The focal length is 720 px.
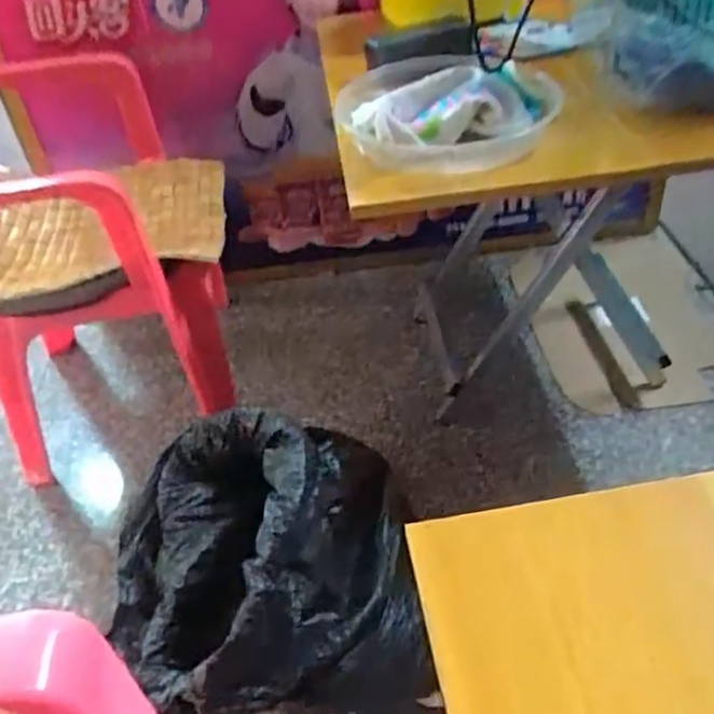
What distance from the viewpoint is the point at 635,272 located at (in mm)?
1499

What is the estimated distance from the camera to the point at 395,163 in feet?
2.32

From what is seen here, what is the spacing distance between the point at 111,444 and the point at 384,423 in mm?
461

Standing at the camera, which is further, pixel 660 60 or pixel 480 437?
pixel 480 437

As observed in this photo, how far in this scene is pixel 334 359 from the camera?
1.27 meters

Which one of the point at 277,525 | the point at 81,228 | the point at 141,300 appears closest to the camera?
the point at 277,525

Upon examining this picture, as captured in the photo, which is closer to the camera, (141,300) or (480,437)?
(141,300)

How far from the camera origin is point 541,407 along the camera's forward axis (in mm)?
1144

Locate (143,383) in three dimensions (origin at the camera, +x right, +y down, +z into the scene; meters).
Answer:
(-0.390, 0.048, 1.317)

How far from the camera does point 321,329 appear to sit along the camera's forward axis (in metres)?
1.36

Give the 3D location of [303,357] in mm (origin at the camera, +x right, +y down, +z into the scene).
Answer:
(-97, 1, 1310)

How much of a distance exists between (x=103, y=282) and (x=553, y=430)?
705 millimetres

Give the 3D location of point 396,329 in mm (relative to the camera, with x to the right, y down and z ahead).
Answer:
(74, -52, 1347)

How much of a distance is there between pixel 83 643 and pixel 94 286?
625 mm

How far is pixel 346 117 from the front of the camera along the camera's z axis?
2.493ft

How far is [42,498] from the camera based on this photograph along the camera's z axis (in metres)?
1.11

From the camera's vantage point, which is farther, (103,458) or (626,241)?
(626,241)

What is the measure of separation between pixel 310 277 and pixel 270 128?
13.06 inches

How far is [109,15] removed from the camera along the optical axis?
4.038 feet

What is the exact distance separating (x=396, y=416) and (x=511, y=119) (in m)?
0.55

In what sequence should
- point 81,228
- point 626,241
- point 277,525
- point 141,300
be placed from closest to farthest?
point 277,525 < point 141,300 < point 81,228 < point 626,241

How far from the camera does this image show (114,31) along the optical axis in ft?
3.86

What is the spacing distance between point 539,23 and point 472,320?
55.2 cm
